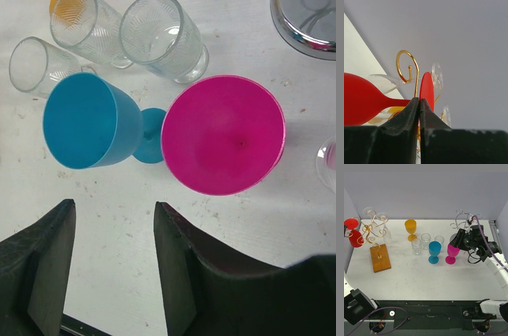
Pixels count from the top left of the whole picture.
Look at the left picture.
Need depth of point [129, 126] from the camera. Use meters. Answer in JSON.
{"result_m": 0.267}
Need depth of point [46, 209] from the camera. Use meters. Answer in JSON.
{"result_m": 0.483}
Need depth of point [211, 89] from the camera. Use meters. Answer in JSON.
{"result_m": 0.222}
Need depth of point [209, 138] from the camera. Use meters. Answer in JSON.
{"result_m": 0.234}
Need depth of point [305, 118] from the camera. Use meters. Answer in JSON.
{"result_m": 0.351}
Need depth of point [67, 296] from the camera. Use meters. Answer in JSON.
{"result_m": 0.470}
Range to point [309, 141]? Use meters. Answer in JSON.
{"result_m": 0.350}
